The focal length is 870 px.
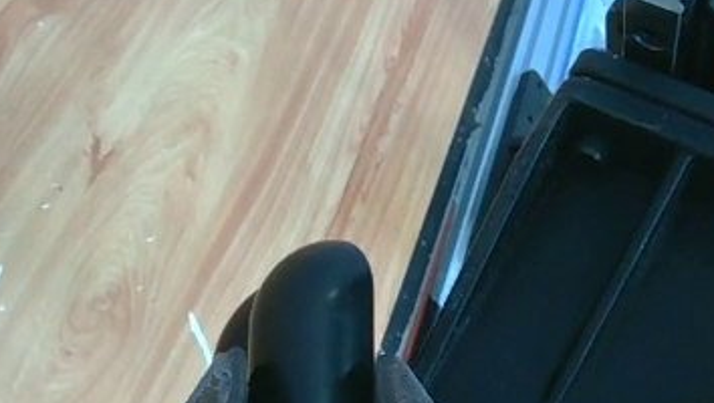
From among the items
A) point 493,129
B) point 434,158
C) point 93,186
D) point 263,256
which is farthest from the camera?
point 493,129

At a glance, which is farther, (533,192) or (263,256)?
(263,256)

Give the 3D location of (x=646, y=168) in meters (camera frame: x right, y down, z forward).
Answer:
(0.048, -0.005, 0.146)

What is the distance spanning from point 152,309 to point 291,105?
0.519 ft

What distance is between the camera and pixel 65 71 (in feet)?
1.28

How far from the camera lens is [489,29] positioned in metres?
0.70

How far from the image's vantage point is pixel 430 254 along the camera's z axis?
57.6 cm

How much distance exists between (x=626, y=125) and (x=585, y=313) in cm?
3.1

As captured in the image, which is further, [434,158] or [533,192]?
[434,158]

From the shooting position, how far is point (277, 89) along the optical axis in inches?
19.47

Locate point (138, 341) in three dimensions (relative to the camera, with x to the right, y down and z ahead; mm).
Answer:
(-99, 63, 386)

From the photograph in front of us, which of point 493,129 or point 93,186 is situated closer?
point 93,186

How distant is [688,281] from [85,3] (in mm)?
337

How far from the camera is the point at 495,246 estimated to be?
0.486ft

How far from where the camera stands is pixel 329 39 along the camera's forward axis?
54.2 cm

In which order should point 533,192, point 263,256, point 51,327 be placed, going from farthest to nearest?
1. point 263,256
2. point 51,327
3. point 533,192

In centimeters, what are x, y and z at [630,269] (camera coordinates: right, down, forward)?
(4.3, 1.1, 14.0)

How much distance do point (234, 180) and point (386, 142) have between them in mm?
139

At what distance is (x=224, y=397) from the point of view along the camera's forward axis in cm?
12.0

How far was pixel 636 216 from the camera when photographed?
0.482ft

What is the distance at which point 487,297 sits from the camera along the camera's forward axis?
0.492ft

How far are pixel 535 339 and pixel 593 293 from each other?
1.2 cm

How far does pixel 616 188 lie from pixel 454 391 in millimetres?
44
